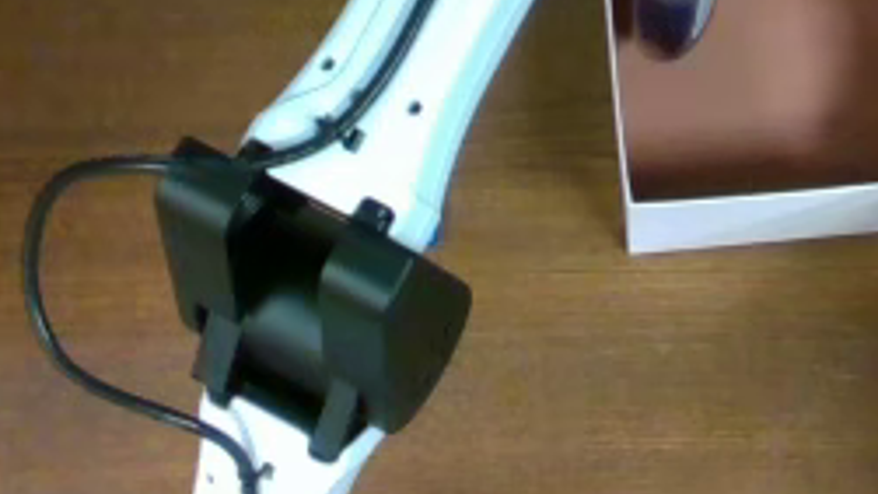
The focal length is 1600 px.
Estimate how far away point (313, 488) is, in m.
0.596
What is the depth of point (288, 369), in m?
0.577
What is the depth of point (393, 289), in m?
0.508
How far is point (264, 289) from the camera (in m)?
0.573
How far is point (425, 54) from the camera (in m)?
0.530
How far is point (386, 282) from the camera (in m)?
0.509
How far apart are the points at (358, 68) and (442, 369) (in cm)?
14.0
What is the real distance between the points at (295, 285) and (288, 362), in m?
0.028
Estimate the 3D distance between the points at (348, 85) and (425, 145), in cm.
3.2
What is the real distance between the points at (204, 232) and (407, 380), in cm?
9.3
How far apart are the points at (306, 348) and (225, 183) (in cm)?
8.0
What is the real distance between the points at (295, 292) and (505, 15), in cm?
12.6
